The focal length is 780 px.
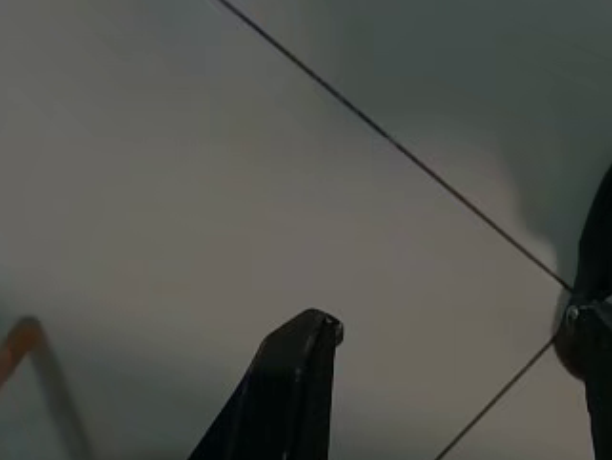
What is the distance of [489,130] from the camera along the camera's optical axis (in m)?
0.611

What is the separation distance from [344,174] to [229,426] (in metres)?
0.559

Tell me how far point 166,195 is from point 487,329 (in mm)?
291

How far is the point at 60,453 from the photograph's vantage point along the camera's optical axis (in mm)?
755

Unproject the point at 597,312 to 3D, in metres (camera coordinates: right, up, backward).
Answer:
(0.039, -0.011, -0.101)

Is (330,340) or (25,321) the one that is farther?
(25,321)

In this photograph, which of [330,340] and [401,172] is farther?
[401,172]

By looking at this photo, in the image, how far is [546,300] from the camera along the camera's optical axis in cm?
62.9

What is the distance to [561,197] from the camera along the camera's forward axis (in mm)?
610

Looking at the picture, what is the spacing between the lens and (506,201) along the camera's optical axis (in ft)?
2.032

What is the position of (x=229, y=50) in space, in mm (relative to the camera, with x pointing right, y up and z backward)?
(-60, 144, -632)

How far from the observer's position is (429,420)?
668 millimetres

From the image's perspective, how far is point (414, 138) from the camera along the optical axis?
622 mm

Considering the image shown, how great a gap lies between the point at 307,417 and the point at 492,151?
1.824ft

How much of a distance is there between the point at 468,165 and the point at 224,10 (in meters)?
0.230

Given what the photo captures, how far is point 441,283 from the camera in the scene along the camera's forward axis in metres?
0.641

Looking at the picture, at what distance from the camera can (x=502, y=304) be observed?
0.636 m

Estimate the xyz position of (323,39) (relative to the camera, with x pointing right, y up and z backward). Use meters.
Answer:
(0.015, 0.151, -0.619)

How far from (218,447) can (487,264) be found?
57.4 centimetres

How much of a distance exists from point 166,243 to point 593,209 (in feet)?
1.164
